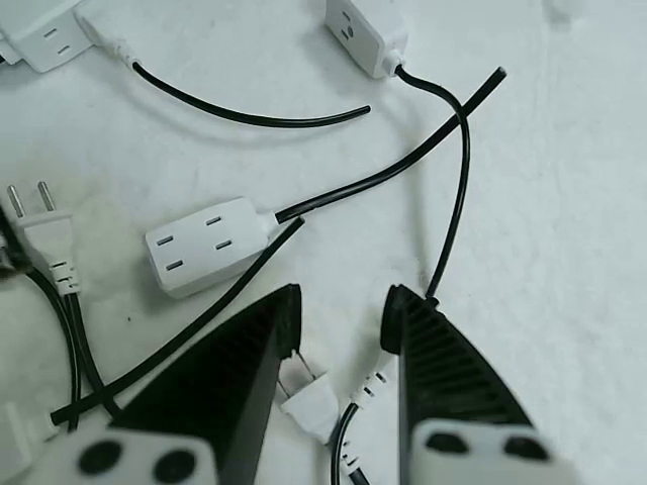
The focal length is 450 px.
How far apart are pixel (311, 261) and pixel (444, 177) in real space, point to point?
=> Somewhere around 7.8 cm.
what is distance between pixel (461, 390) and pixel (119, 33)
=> ~23.0 cm
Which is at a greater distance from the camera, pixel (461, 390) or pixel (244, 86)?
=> It would be pixel (244, 86).
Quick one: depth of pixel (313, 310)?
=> Maybe 20.3 cm.
